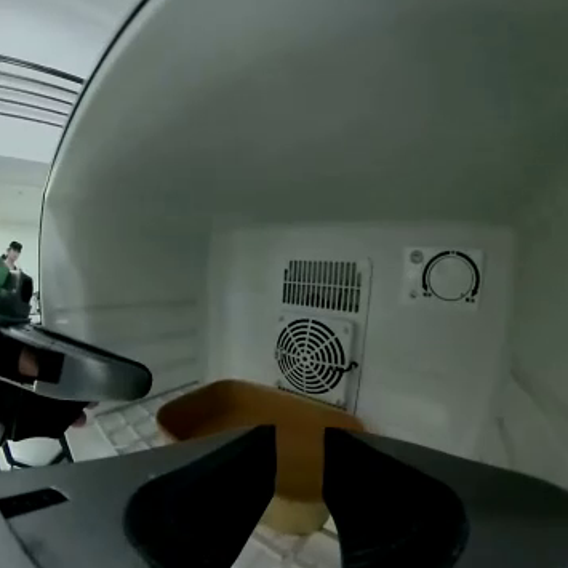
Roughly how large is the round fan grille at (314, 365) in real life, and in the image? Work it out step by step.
Physical span ≈ 8.2 cm
Edges: (292, 320), (328, 392)
Apparent span = sqrt((328 - 292)^2 + (392 - 320)^2) = 80 px
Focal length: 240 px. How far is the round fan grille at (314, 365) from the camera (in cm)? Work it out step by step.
Depth = focal length * physical span / apparent span = 240 * 8.2 / 80 = 24.6 cm
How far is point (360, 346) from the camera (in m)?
0.226
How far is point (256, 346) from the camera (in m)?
0.299
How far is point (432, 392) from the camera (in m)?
0.191
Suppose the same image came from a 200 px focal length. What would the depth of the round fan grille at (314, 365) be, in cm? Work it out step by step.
Depth = focal length * physical span / apparent span = 200 * 8.2 / 80 = 20.5 cm
